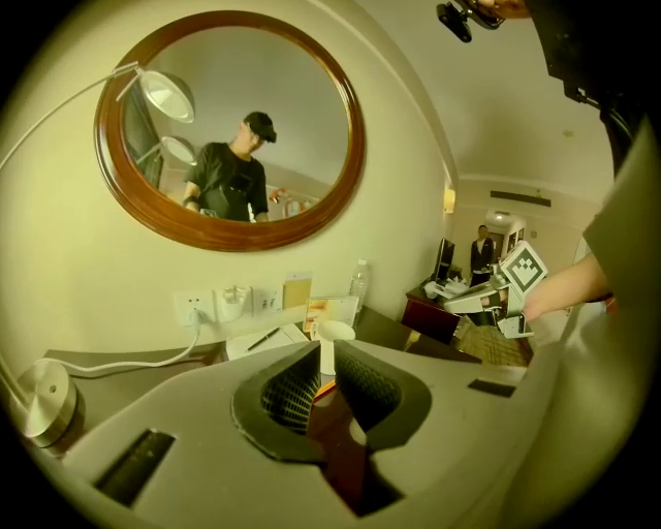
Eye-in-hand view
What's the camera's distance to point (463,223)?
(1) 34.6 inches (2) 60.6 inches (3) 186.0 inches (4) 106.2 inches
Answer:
4
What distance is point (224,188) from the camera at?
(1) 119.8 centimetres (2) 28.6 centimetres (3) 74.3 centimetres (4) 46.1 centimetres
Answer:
2
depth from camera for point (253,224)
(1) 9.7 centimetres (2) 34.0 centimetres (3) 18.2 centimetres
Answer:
2
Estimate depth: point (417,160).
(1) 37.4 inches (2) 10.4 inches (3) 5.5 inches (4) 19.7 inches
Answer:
1
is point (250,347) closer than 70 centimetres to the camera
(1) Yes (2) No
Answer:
1
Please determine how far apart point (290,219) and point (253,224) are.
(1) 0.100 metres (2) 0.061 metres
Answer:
1
